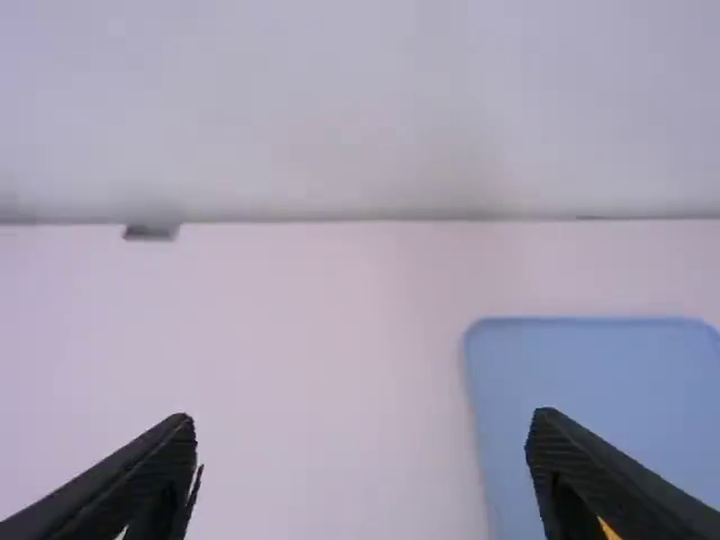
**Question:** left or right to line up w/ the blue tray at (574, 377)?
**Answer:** Right

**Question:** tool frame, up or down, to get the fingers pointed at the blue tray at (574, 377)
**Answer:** Down

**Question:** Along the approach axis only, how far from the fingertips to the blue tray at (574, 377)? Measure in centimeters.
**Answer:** 26.8 cm

